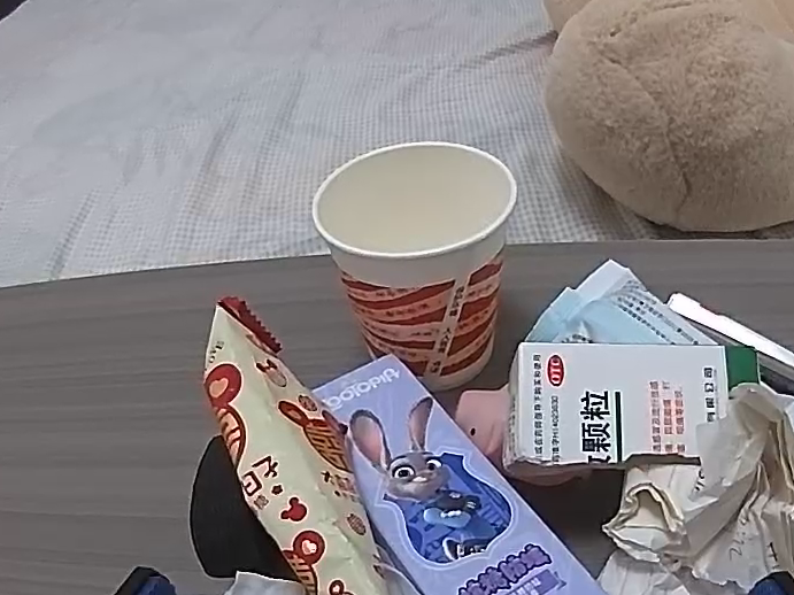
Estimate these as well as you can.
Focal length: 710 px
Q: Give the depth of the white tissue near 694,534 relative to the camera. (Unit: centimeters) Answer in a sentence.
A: In this image, the depth of the white tissue near 694,534 is roughly 18.7 cm.
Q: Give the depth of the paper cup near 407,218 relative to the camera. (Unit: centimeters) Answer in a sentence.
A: In this image, the depth of the paper cup near 407,218 is roughly 27.0 cm.
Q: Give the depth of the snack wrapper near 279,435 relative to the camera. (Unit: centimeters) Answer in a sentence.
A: In this image, the depth of the snack wrapper near 279,435 is roughly 19.1 cm.
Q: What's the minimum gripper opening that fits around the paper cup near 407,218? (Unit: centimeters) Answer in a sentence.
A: A gripper closing on the paper cup near 407,218 needs an opening of about 6.0 cm.
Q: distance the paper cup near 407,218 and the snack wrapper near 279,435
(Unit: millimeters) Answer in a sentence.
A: The paper cup near 407,218 and the snack wrapper near 279,435 are 115 mm apart.
